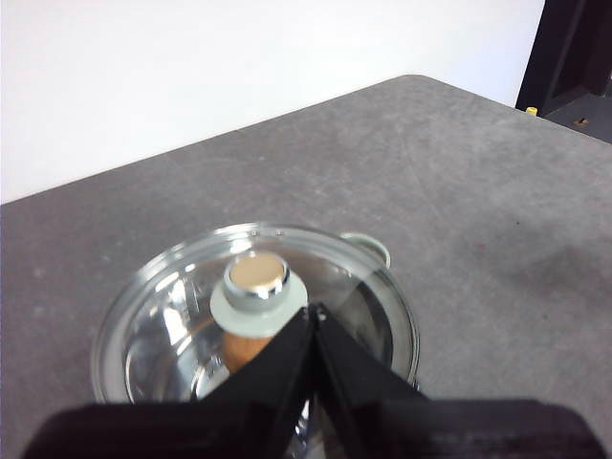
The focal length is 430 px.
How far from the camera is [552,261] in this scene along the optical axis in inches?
23.42

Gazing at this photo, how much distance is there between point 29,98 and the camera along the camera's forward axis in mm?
629

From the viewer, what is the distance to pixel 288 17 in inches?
33.06

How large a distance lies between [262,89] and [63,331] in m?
0.594

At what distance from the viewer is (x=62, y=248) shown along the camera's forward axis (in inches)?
23.91

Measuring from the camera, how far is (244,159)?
31.67 inches

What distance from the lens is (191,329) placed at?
0.413 metres

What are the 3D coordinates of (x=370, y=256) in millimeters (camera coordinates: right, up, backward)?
(54, -25, -406)

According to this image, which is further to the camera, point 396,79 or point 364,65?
point 396,79

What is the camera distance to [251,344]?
1.176ft

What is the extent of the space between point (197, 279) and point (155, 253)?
22.2cm

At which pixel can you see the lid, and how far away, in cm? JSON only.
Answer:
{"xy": [173, 326], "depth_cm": 39.1}

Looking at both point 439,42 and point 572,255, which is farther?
point 439,42

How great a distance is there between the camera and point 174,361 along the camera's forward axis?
15.58 inches

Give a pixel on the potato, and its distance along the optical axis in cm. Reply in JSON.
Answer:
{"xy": [246, 347], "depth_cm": 36.0}

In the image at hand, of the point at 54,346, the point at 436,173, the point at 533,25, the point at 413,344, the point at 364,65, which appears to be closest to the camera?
the point at 413,344

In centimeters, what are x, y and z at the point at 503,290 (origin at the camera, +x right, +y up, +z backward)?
(24.1, -7.6, -55.3)

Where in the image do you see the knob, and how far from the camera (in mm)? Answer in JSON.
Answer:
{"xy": [256, 277], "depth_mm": 298}

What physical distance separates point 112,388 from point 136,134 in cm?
56.9

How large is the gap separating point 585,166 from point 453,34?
60.6 cm
